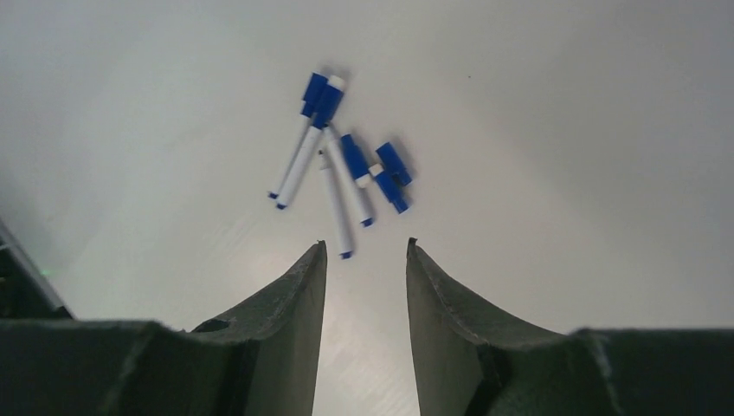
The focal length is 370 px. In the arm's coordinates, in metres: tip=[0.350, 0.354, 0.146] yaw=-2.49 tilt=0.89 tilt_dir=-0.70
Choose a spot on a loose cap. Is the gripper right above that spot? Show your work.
Loose cap: at (393, 162)
Spot straight below the gripper: (415, 224)
Gap right in the picture ≈ -0.015 m
Gap up in the picture ≈ 0.047 m
Picture right, in the arm's axes = (cos(yaw), sin(yaw)) = (cos(-2.49), sin(-2.49)) = (-0.795, -0.606)
Picture up, in the arm's axes = (-sin(yaw), cos(yaw)) = (0.606, -0.795)
Move = gap right × picture right + gap up × picture up = -0.015 × (-0.795, -0.606) + 0.047 × (0.606, -0.795) = (0.040, -0.028) m
Goal = tip + move = (0.350, 0.354) + (0.040, -0.028) = (0.390, 0.326) m
Length of the move = √(0.040² + (-0.028)²) = 0.049 m
Lined up (within 0.02 m)? 0.049 ≥ 0.02, so no
